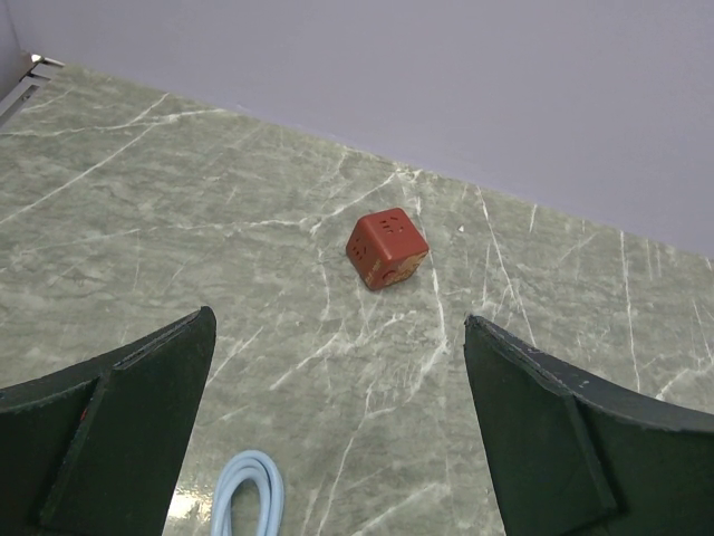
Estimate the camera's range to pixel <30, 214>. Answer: 38.5 centimeters
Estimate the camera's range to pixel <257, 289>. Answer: 41.0 centimeters
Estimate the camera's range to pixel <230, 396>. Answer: 34.8 centimeters
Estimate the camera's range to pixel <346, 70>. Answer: 49.7 centimeters
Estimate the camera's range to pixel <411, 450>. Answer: 36.6 centimeters
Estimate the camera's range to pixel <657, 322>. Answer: 55.5 centimeters
